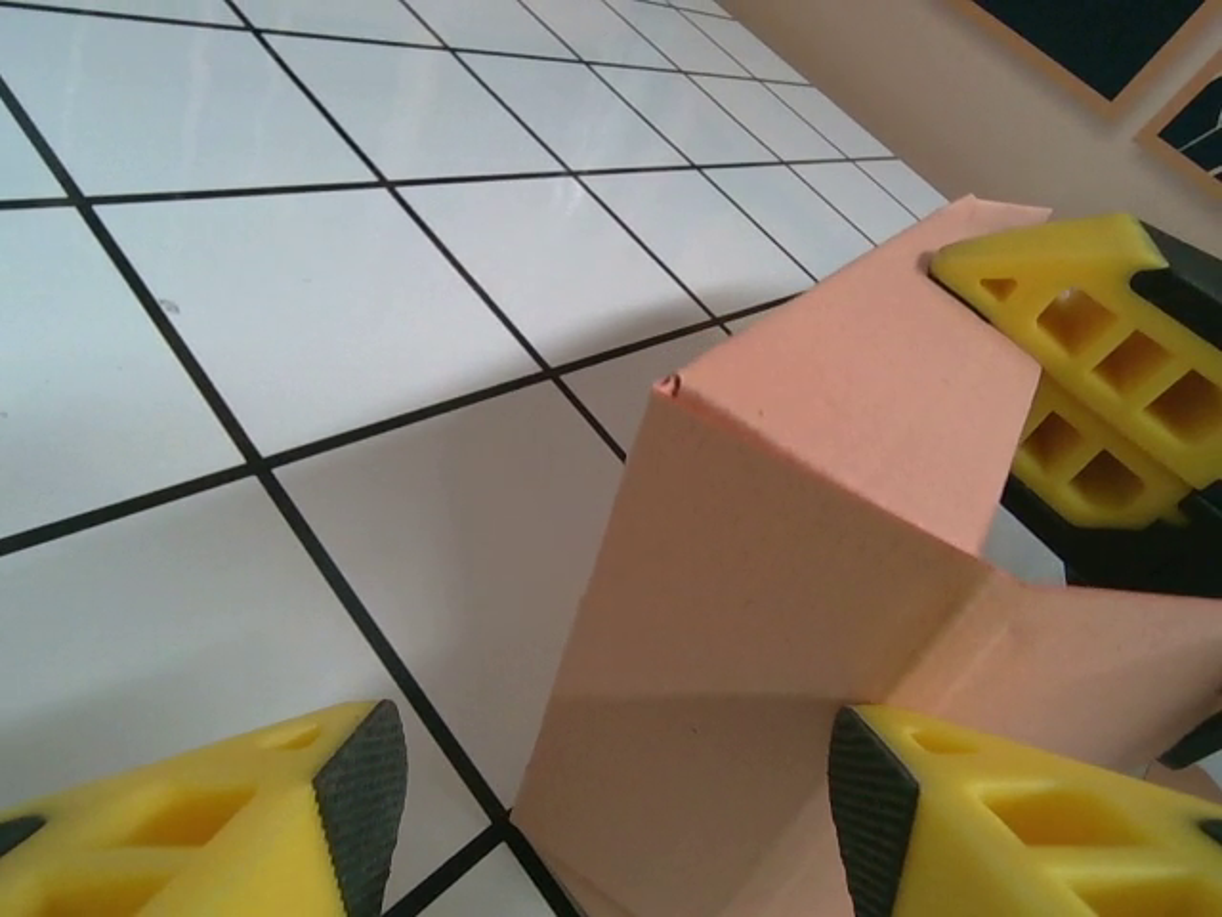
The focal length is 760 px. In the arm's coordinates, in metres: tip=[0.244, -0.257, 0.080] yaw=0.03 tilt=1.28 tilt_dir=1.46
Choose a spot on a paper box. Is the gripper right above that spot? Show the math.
Paper box: at (791, 572)
Where the gripper would land: (447, 894)
Gap right in the image ≈ 0.008 m
Gap up in the image ≈ 0.010 m
Image right, in the arm's axes = (cos(yaw), sin(yaw)) = (cos(0.03), sin(0.03)) = (1.000, 0.030)
Image up, in the arm's axes = (-sin(yaw), cos(yaw)) = (-0.030, 1.000)
Move = gap right × image right + gap up × image up = 0.008 × (1.000, 0.030) + 0.010 × (-0.030, 1.000) = (0.008, 0.010) m
New position = tip + move = (0.244, -0.257) + (0.008, 0.010) = (0.252, -0.247) m
Distance to move = √(0.008² + 0.010²) = 0.013 m
Lined up (within 0.02 m)? 0.013 < 0.02, so yes
